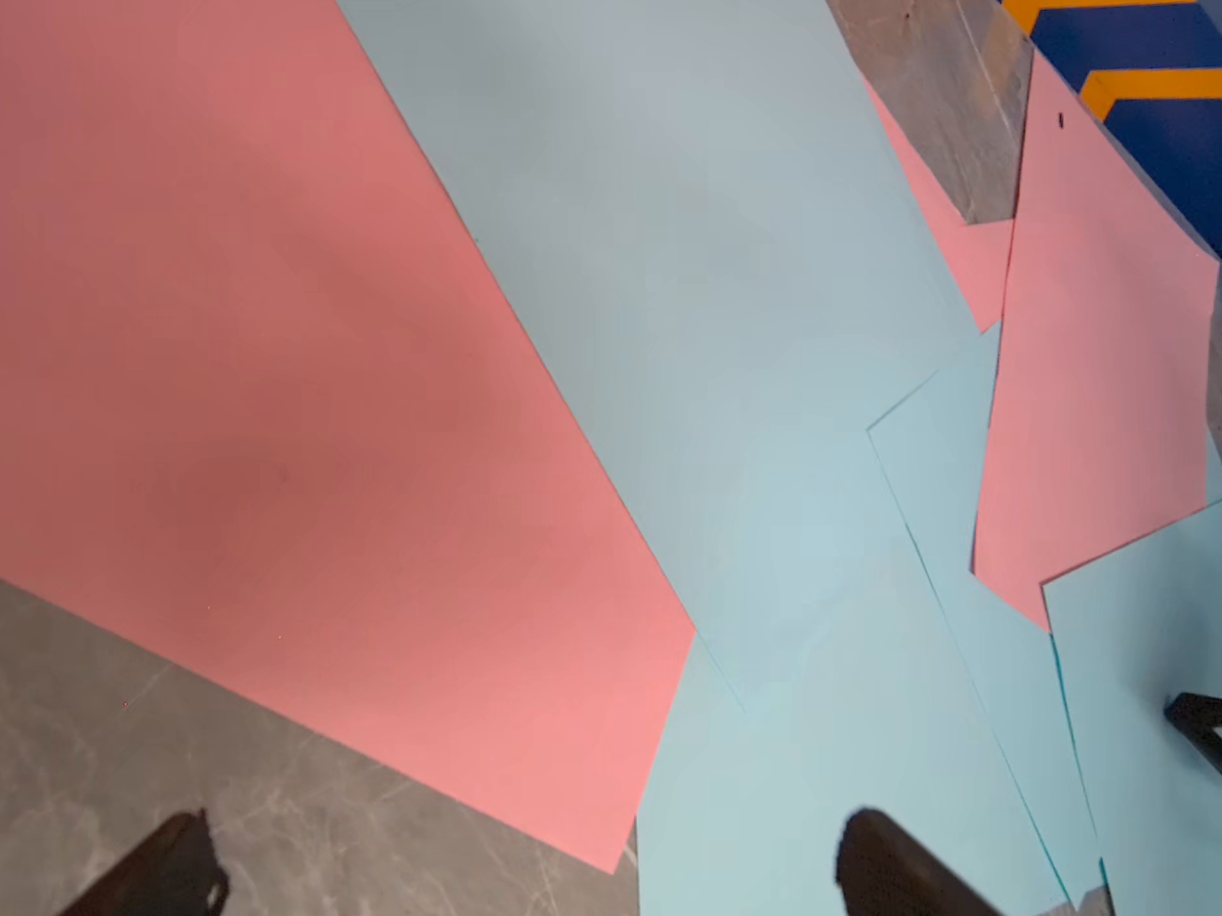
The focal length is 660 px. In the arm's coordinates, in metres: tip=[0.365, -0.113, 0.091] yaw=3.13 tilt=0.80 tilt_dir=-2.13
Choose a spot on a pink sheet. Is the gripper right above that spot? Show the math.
Pink sheet: pixel (47, 260)
Going straight down, the gripper lands at: (390, 753)
Offset right in the picture ≈ -0.079 m
Offset up in the picture ≈ 0.101 m
Picture right, in the arm's axes = (cos(yaw), sin(yaw)) = (cos(3.13), sin(3.13)) = (-1.000, 0.012)
Picture up, in the arm's axes = (-sin(yaw), cos(yaw)) = (-0.012, -1.000)
Move = offset right × picture right + offset up × picture up = -0.079 × (-1.000, 0.012) + 0.101 × (-0.012, -1.000) = (0.078, -0.102) m
New position = tip + move = (0.365, -0.113) + (0.078, -0.102) = (0.443, -0.215) m
Length of the move = √(0.078² + (-0.102)²) = 0.128 m
Lined up (within 0.02 m)? 0.128 ≥ 0.02, so no
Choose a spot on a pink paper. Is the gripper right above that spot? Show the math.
Pink paper: pixel (1095, 472)
Going straight down, the gripper lands at: (390, 753)
Offset right in the picture ≈ 0.359 m
Offset up in the picture ≈ 0.096 m
Picture right, in the arm's axes = (cos(yaw), sin(yaw)) = (cos(3.13), sin(3.13)) = (-1.000, 0.012)
Picture up, in the arm's axes = (-sin(yaw), cos(yaw)) = (-0.012, -1.000)
Move = offset right × picture right + offset up × picture up = 0.359 × (-1.000, 0.012) + 0.096 × (-0.012, -1.000) = (-0.360, -0.092) m
New position = tip + move = (0.365, -0.113) + (-0.360, -0.092) = (0.005, -0.205) m
Length of the move = √((-0.360)² + (-0.092)²) = 0.372 m
Lined up (within 0.02 m)? 0.372 ≥ 0.02, so no
